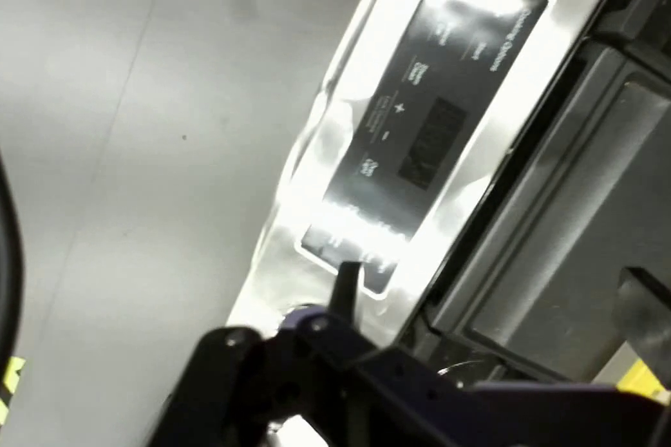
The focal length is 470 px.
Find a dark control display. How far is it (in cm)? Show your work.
Position in the image: (463, 39)
Edge pixels: (371, 97), (463, 149)
Size in pixels = √((463 - 371)² + (149 - 97)²) = 106 px
True size ≈ 7.5 cm
Depth = focal length × true size / size in pixels = 470 × 7.5 / 106 = 33.3 cm
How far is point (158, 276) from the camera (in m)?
0.391
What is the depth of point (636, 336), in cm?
14.9
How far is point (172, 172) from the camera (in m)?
0.363
